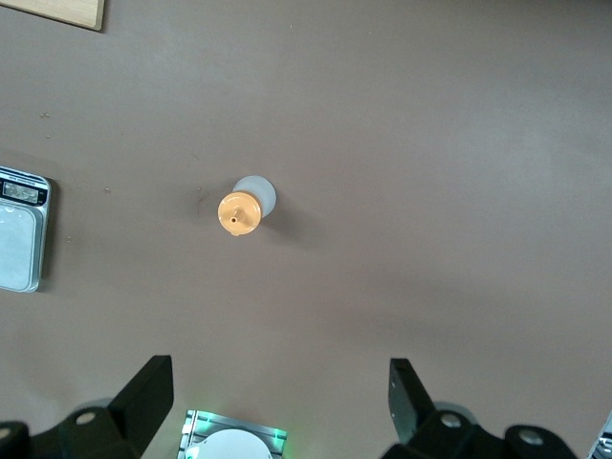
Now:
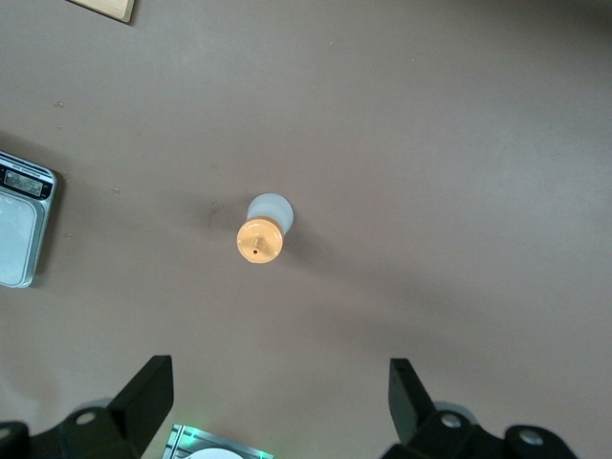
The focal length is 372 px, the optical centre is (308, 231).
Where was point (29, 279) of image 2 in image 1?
[35, 284]
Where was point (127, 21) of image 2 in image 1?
[99, 29]
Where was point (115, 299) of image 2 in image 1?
[118, 295]
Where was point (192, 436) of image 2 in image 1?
[207, 421]
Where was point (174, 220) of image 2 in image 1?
[164, 212]
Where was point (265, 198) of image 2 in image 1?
[246, 179]
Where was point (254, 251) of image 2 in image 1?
[233, 220]
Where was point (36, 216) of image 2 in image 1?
[36, 222]
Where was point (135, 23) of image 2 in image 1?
[106, 30]
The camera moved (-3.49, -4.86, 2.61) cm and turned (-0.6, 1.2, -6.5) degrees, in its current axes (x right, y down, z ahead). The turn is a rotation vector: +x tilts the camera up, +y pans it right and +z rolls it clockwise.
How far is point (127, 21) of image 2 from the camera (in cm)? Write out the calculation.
Match in image 1: (99, 29)
Lens distortion: small
Corrected for the turn = (99, 29) rotated by (0.6, -1.2, 6.5) degrees = (112, -2)
Disparity in y = -2 - 21 = -23 px
Pixels from centre = -2 - 231 = -233 px
Depth = (focal length × move down - pixels from centre × move ahead) / disparity = (372 × (-4.86) - (-233) × 2.61) / (-23) = (-1807.92 - (-608.13)) / (-23) = -1199.79 / (-23) = 52.2 cm
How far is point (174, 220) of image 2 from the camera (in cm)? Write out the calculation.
Match in image 1: (164, 212)
Lens distortion: small
Corrected for the turn = (164, 212) rotated by (0.6, -1.2, 6.5) degrees = (158, 191)
Disparity in y = 191 - 220 = -29 px
Pixels from centre = 191 - 231 = -40 px
Depth = (focal length × move down - pixels from centre × move ahead) / disparity = (372 × (-4.86) - (-40) × 2.61) / (-29) = (-1807.92 - (-104.4)) / (-29) = -1703.52 / (-29) = 58.7 cm
